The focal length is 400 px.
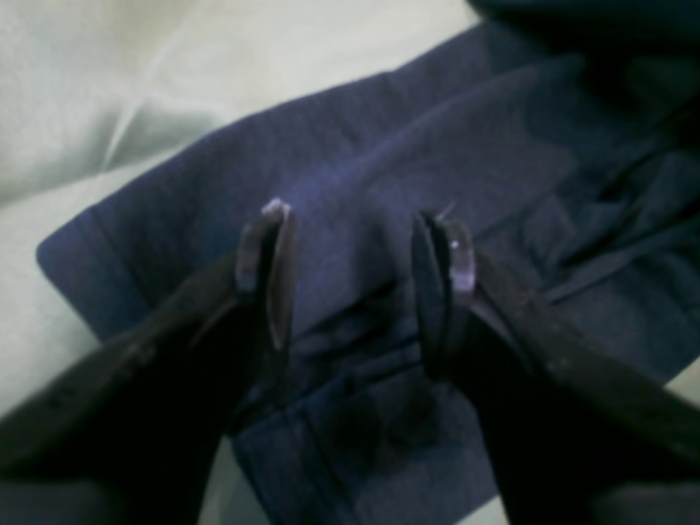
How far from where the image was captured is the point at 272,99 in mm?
161

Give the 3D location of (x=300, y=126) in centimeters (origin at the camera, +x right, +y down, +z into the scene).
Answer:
(-1.8, -5.1, 14.8)

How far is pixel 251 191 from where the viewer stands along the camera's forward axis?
141 millimetres

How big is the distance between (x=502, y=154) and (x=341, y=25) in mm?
89

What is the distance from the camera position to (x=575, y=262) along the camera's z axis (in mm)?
165

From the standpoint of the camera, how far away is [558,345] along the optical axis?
0.065 meters

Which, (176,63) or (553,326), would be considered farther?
(176,63)

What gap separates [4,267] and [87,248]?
3.5 centimetres

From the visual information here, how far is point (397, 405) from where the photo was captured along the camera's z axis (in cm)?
15.1

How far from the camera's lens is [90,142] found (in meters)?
0.147

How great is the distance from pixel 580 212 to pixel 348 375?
0.390 ft

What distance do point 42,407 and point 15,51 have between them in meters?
0.154

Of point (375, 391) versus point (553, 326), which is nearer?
point (553, 326)

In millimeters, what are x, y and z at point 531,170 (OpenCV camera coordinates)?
(76, -38, 163)

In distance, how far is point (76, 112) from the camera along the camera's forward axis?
147mm

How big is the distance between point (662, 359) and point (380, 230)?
5.38 inches

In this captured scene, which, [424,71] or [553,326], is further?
[424,71]

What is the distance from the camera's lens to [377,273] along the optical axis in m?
0.144

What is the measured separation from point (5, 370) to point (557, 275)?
20.8 cm

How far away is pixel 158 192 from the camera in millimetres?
134

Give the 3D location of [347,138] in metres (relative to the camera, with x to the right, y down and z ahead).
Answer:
(-0.001, -0.047, 0.151)
